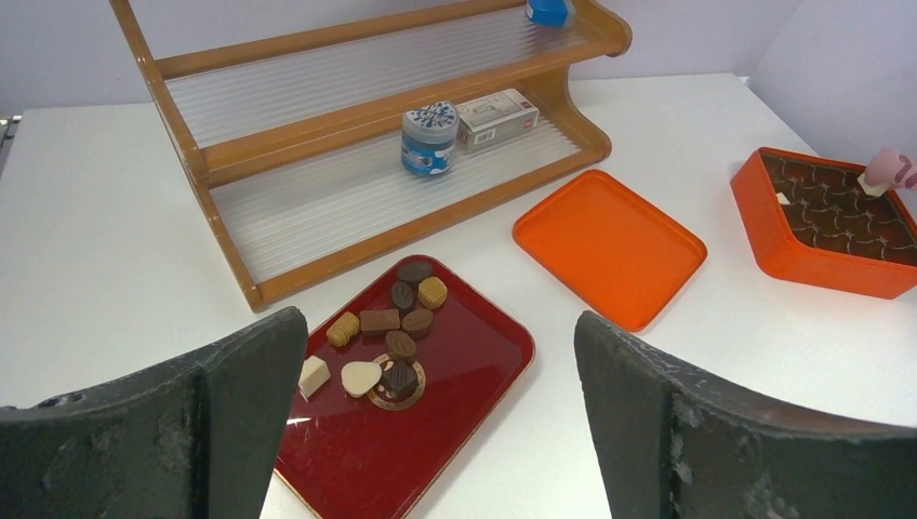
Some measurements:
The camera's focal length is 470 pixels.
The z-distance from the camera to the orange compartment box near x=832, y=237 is 22.1 inches.
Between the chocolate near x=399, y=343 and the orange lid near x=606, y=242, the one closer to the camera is the chocolate.
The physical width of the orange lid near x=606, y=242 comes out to 7.4 inches.
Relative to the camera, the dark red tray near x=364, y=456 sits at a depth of 15.2 inches.
